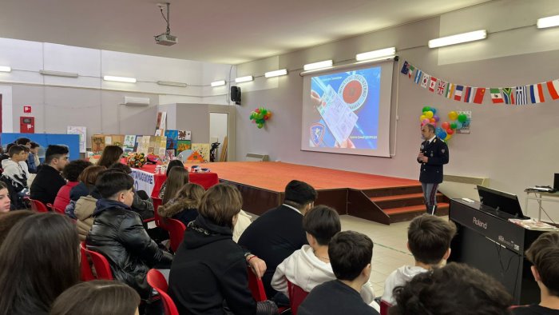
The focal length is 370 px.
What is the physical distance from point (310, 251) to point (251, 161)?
32.2 ft

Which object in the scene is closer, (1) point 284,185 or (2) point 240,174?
(1) point 284,185

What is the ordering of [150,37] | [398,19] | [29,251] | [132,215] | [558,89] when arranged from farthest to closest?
[150,37]
[398,19]
[558,89]
[132,215]
[29,251]

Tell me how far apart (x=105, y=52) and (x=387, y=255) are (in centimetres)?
1247

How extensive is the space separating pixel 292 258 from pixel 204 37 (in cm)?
794

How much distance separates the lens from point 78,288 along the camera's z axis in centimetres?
88

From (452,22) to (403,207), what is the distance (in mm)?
3453

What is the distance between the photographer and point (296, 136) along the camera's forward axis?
10500 millimetres

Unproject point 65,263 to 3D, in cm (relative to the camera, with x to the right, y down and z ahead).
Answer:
(-68, 33, 118)

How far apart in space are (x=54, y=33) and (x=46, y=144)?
300cm

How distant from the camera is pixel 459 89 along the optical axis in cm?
660

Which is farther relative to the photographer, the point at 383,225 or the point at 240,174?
the point at 240,174

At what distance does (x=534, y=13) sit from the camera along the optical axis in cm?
565

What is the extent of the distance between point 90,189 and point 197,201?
0.99 meters

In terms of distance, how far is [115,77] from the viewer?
13227 mm

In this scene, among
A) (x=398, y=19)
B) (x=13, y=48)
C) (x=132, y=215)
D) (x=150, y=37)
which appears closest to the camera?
(x=132, y=215)

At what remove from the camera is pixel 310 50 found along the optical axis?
32.6 ft

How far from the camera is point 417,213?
6.09m

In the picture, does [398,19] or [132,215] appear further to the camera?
[398,19]

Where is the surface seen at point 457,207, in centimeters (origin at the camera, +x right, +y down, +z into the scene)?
(175, 49, 367)

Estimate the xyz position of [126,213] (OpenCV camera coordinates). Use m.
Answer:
(-0.90, 0.33, 2.20)

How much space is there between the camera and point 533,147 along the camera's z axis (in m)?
5.75

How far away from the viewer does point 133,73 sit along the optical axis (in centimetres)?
1360
